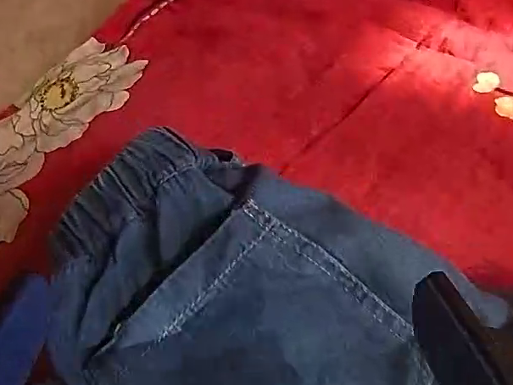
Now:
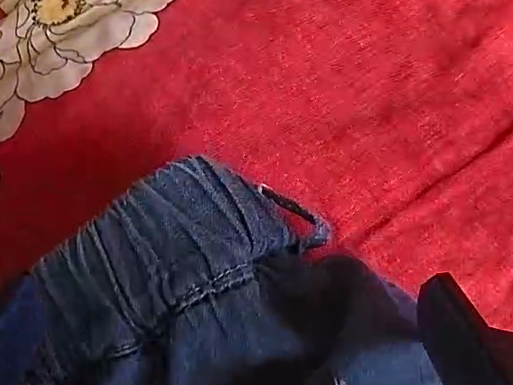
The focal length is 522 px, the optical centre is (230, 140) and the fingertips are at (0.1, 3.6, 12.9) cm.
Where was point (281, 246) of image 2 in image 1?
[214, 163]
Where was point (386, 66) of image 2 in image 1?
[275, 89]
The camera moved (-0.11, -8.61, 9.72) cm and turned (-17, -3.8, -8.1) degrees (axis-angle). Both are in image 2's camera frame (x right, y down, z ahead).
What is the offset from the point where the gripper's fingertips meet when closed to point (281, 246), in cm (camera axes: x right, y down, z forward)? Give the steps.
In image 1: (214, 163)
Lens distortion: small
Corrected for the turn = (214, 163) rotated by (17, 3.8, 8.1) degrees = (257, 6)
Disparity in y = 6 - 246 = -240 px
Pixels from centre = 6 - 140 = -134 px
Depth = (focal length * move down - pixels from centre * move ahead) / disparity = (522 * (-8.61) - (-134) * 9.72) / (-240) = (-4494.42 - (-1302.48)) / (-240) = -3191.94 / (-240) = 13.3 cm
Right of the camera = (x - centre x) * depth / focal length = (281 - 230) * 13.3 / 522 = 1.3 cm
Down from the camera = (y - centre y) * depth / focal length = (246 - 140) * 13.3 / 522 = 2.7 cm
From the fingertips = (right, down, depth) - fingertips = (1.3, 2.7, 13.3) - (0.1, 3.6, 12.9) = (1.2, -0.9, 0.4) cm
Between the fingers? maybe
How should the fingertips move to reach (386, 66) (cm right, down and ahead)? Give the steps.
In image 1: (275, 89)
Lens distortion: small
Corrected for the turn = (275, 89) rotated by (17, 3.8, 8.1) degrees = (334, -67)
Disparity in y = -67 - 66 = -133 px
Pixels from centre = -67 - 140 = -207 px
Depth = (focal length * move down - pixels from centre * move ahead) / disparity = (522 * (-8.61) - (-207) * 9.72) / (-133) = (-4494.42 - (-2012.04)) / (-133) = -2482.38 / (-133) = 18.7 cm
Right of the camera ≈ 5.8 cm
Down from the camera ≈ -2.8 cm
From the fingertips = (right, down, depth) - fingertips = (5.8, -2.8, 18.7) - (0.1, 3.6, 12.9) = (5.7, -6.4, 5.8) cm
Between the fingers? no
